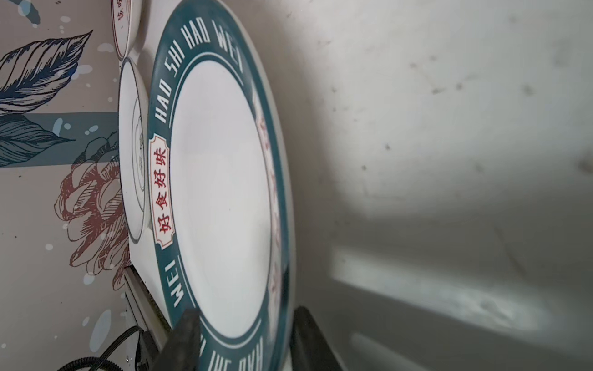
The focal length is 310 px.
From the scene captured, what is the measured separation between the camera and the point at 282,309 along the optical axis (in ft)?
0.298

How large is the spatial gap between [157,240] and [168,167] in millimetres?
52

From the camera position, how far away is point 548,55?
0.169 feet

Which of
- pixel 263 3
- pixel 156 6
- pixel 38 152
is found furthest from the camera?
pixel 38 152

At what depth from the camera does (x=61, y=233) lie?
18.71 inches

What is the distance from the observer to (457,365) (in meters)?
0.074

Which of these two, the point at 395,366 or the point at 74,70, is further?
the point at 74,70

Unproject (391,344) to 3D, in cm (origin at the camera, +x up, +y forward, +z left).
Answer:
(-3.6, 8.6, -2.2)

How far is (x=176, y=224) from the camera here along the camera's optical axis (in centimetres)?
20.8

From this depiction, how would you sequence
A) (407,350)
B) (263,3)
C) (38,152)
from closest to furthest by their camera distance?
(407,350) < (263,3) < (38,152)

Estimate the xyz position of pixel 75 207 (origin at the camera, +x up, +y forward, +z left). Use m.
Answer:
(-0.038, 0.485, 0.386)

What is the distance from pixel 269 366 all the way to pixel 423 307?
51 mm

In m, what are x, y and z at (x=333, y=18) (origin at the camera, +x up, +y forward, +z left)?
(0.041, 0.079, -0.009)

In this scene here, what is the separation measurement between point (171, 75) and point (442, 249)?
0.546 ft

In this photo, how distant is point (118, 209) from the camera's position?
0.528 meters

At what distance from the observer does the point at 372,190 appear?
8.2cm

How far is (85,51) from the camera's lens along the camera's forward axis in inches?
18.76

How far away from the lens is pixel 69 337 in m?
0.494

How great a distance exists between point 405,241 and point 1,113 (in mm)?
611

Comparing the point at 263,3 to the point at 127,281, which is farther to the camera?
the point at 127,281

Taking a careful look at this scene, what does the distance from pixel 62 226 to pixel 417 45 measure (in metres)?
0.598

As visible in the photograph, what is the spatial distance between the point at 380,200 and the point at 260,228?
0.189 feet
